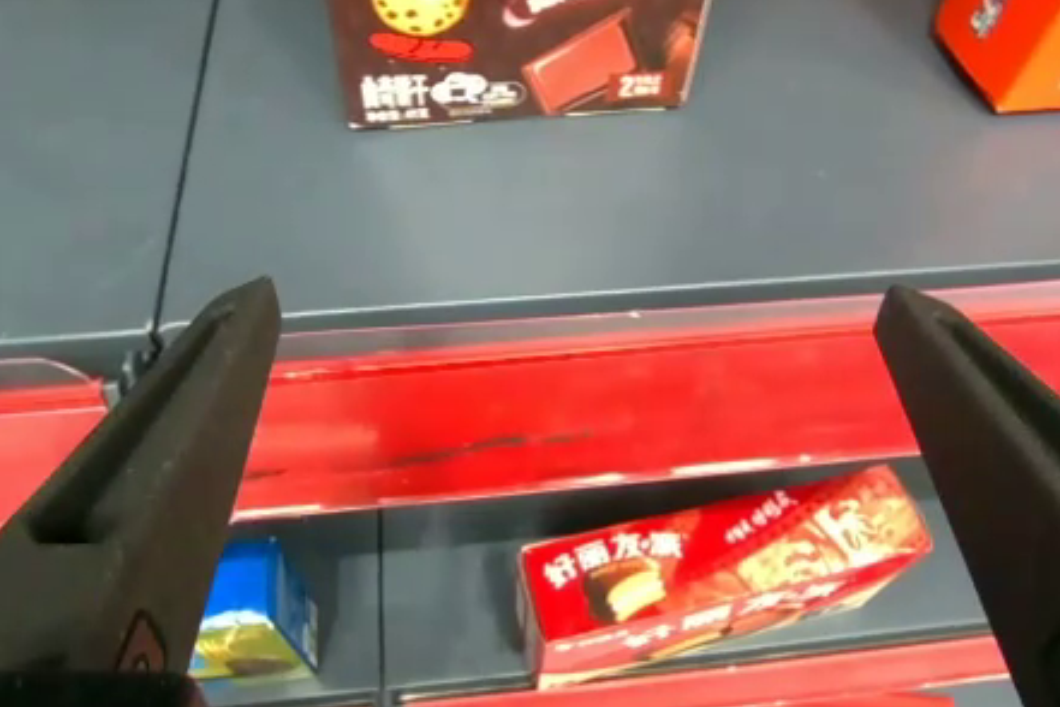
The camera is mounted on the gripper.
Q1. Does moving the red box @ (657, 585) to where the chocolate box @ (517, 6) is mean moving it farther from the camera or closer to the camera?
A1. closer

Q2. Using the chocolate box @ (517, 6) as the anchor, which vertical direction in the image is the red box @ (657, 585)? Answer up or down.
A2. down

